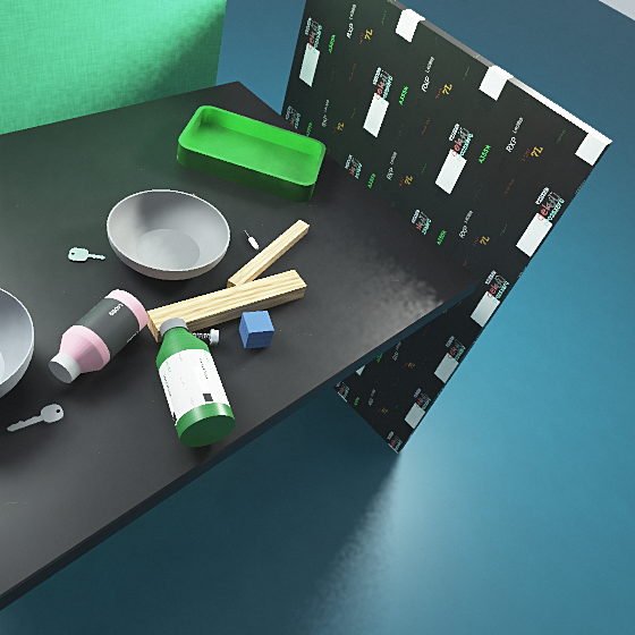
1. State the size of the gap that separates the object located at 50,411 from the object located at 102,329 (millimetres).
24 millimeters
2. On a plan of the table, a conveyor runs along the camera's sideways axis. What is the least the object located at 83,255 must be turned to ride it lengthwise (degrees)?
4 degrees
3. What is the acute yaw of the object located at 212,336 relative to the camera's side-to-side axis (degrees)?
8 degrees
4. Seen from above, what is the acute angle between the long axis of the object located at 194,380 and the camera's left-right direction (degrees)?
67 degrees
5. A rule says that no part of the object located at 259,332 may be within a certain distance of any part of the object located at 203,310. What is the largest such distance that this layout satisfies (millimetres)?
17 millimeters
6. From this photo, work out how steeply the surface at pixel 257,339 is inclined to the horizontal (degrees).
90 degrees
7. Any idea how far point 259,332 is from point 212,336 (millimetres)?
54 millimeters
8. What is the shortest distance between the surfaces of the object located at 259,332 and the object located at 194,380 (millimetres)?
55 millimeters
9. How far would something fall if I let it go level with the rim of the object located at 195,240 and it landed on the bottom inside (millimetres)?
39 millimeters
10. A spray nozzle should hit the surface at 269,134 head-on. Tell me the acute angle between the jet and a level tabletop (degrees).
2 degrees
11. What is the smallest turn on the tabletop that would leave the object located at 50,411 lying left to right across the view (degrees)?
33 degrees
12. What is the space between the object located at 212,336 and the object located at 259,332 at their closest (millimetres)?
29 millimeters
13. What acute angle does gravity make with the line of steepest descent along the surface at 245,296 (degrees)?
90 degrees
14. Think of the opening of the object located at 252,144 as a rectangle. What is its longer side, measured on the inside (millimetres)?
202 millimeters
